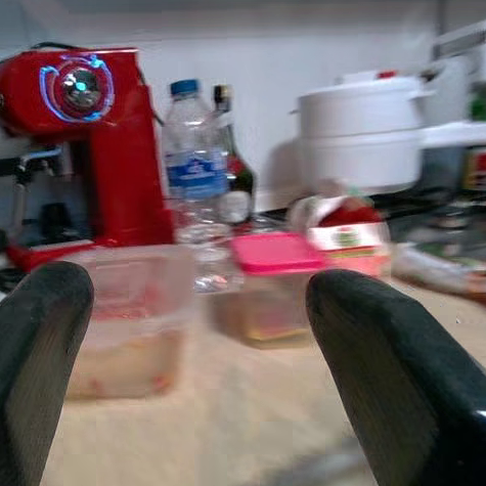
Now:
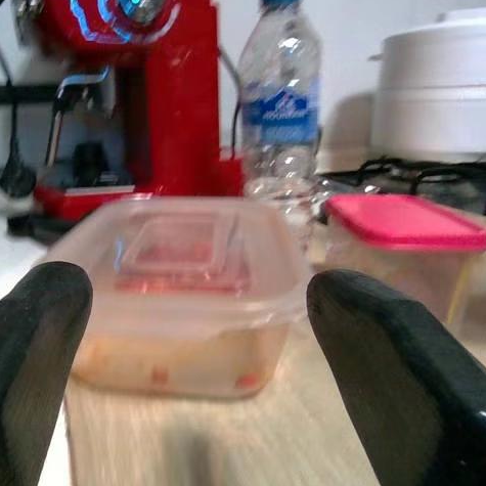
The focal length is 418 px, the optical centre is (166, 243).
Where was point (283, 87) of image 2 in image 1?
[194, 155]
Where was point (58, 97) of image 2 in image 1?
[23, 170]
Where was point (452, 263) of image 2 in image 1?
[308, 281]
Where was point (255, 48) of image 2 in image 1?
[170, 127]
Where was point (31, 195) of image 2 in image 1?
[2, 254]
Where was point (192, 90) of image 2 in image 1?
[133, 156]
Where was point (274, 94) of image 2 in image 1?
[187, 161]
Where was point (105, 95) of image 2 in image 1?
[63, 165]
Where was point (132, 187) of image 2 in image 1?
[89, 240]
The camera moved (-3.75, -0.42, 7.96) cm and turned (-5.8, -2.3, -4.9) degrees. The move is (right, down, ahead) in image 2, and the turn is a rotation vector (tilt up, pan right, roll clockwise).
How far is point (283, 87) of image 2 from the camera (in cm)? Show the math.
Match in image 1: (194, 155)
Lens distortion: small
With the camera's turn undone = (194, 155) rotated by (5.8, 2.3, 4.9) degrees = (221, 113)
Shift in x = 221 - 283 = -62 px
Pixels from centre = 221 - 166 = 55 px
Depth = (focal length * move right - pixels from centre * move ahead) / shift = (418 * (-3.75) - 55 * 7.96) / (-62) = (-1567.5 - 437.8) / (-62) = -2005.3 / (-62) = 32.3 cm
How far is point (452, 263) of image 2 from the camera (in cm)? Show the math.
Match in image 1: (308, 281)
Lens distortion: small
With the camera's turn undone = (308, 281) rotated by (5.8, 2.3, 4.9) degrees = (324, 252)
Shift in x = 324 - 452 = -128 px
Pixels from centre = 324 - 166 = 158 px
Depth = (focal length * move right - pixels from centre * move ahead) / shift = (418 * (-3.75) - 158 * 7.96) / (-128) = (-1567.5 - 1257.68) / (-128) = -2825.18 / (-128) = 22.1 cm
